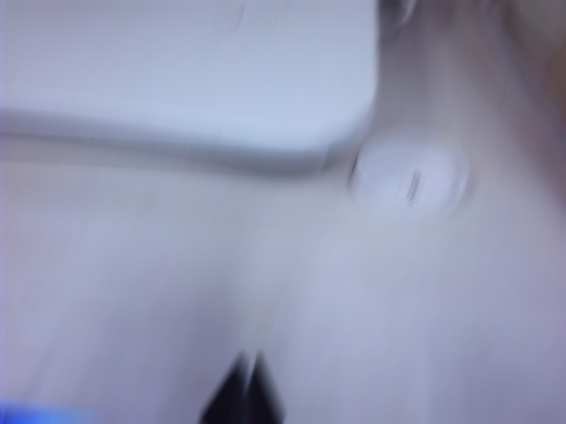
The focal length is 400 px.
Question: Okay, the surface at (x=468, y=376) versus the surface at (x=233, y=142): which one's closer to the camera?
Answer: the surface at (x=468, y=376)

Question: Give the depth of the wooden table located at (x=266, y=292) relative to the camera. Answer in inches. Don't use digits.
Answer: nine inches

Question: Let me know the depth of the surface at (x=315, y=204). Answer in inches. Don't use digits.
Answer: ten inches

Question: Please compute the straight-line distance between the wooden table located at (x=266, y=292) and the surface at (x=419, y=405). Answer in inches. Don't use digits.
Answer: four inches

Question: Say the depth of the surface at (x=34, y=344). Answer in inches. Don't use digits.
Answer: eight inches

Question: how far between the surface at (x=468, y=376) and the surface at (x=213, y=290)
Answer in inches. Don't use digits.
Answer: five inches

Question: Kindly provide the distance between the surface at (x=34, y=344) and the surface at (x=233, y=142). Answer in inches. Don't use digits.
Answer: six inches

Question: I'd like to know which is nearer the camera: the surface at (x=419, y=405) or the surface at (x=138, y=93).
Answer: the surface at (x=419, y=405)

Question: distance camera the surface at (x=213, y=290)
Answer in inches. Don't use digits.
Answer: nine inches

